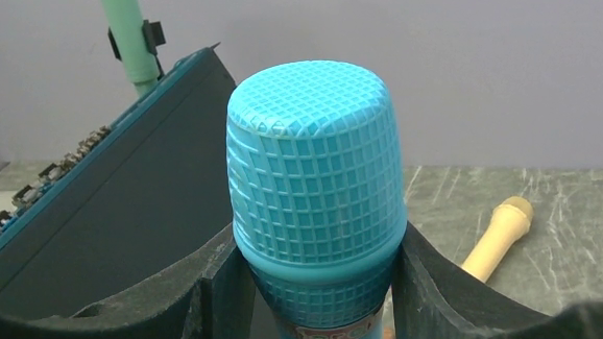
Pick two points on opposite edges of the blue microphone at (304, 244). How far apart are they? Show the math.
Actual size ≈ 4.0 cm
Opposite edges: (239, 250), (404, 235)
Size in pixels = sqrt((404 - 239)^2 + (250 - 235)^2) = 166 px
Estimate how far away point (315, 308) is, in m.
0.11
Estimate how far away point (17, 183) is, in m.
0.81
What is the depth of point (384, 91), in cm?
9.8
